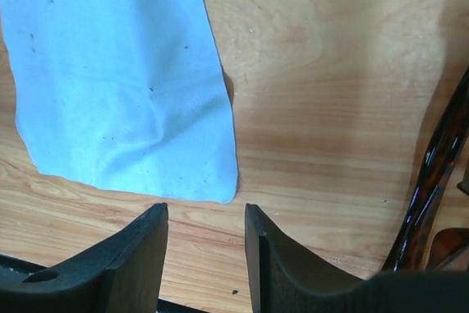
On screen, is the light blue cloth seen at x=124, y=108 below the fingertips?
no

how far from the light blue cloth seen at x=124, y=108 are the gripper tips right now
75 mm

